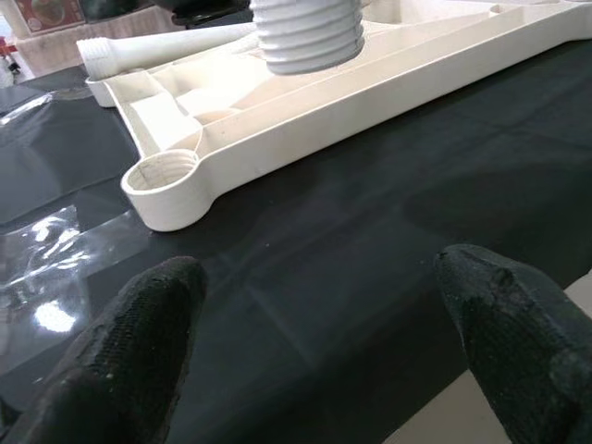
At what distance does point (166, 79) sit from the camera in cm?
46.0

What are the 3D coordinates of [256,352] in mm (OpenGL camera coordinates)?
(-19, -59, -174)

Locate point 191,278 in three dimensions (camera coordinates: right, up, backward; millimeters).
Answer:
(-25, -13, -90)

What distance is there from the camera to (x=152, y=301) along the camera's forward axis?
0.073 m

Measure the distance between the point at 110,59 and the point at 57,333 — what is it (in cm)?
37.4

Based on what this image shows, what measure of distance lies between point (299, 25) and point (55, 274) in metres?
0.208

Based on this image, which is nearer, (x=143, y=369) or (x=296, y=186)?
(x=143, y=369)

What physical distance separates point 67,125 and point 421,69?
16.36 inches

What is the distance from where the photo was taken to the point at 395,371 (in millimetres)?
177

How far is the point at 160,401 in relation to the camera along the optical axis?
0.071 metres

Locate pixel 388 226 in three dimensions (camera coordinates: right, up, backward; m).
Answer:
(0.053, -0.001, -0.217)

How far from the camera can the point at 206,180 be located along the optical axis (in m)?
0.246

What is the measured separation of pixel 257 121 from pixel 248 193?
60 mm

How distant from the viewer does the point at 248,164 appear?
255 millimetres

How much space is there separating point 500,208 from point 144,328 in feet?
0.676

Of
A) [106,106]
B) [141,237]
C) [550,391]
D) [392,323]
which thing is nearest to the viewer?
[550,391]

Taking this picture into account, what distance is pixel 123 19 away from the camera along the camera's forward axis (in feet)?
3.986

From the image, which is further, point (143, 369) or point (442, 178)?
point (442, 178)

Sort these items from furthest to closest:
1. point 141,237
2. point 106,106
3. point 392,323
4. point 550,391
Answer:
point 106,106 > point 141,237 > point 392,323 > point 550,391

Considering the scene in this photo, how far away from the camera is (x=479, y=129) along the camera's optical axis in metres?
0.270

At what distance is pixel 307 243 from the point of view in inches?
8.63

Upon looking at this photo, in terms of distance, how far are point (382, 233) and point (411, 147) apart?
8.6 cm
